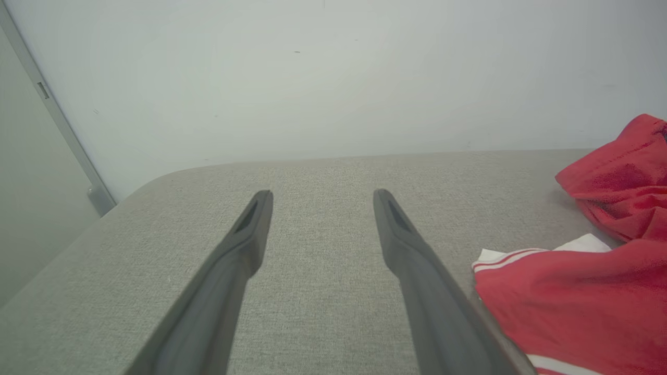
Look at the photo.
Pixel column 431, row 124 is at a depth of 58.2 cm.
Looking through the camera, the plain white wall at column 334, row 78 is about 54.5 cm away.
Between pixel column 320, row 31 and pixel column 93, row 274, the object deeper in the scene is pixel column 320, row 31.
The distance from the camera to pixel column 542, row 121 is 56.2 cm.
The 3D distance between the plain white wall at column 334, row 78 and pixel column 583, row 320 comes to 52.1 cm.
